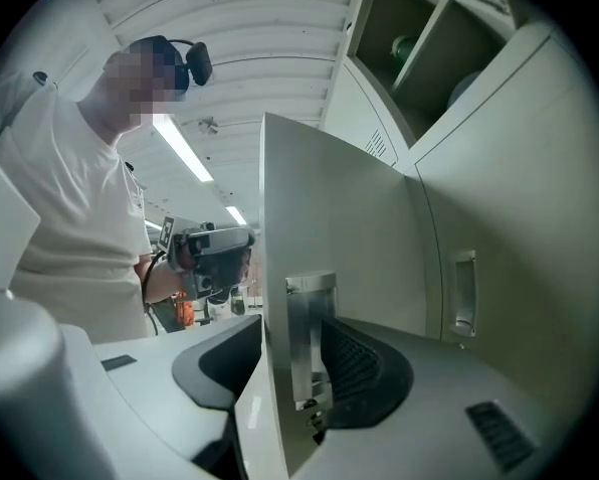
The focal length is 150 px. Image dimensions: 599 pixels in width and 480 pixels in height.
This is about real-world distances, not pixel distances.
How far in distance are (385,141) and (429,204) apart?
16.4cm

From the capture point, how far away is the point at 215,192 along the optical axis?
2.77 metres

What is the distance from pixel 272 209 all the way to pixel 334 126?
0.58 metres

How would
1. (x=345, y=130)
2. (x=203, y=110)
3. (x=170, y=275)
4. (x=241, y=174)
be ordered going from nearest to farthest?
1. (x=170, y=275)
2. (x=345, y=130)
3. (x=203, y=110)
4. (x=241, y=174)

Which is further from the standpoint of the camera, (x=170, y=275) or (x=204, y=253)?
(x=170, y=275)

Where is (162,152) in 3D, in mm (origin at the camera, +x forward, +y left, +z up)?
(1463, 1897, 1237)

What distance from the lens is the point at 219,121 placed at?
4.424 feet

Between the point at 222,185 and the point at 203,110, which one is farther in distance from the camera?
the point at 222,185

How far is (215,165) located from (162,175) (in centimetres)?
100.0

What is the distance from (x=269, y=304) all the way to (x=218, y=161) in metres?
2.62

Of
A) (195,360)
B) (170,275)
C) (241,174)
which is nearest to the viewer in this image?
(195,360)

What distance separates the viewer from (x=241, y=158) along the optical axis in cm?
206.0

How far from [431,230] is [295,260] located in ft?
0.71

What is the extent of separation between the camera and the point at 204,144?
1.62 meters

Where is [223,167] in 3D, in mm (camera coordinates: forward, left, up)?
(2187, 1242, 1204)

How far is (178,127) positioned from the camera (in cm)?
99.4

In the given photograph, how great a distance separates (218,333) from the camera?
64mm

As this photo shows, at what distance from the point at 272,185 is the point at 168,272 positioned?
27.7 centimetres

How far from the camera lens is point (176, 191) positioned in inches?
95.92

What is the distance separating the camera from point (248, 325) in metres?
0.08

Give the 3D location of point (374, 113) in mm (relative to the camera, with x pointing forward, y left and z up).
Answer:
(263, -171, 281)

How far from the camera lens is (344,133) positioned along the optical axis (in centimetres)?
42.6

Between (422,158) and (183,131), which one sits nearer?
(422,158)
